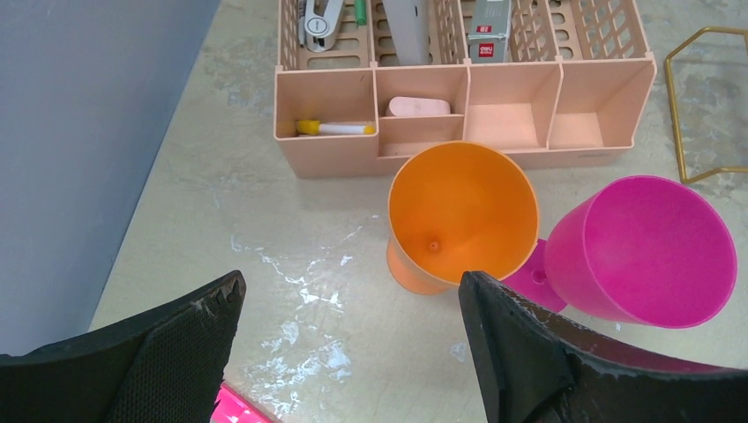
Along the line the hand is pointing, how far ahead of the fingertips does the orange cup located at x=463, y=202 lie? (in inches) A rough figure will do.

4 inches.

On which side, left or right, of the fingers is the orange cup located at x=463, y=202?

Right.

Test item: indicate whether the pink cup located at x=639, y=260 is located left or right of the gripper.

Right.

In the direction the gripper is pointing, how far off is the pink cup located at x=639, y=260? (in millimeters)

66 millimeters.

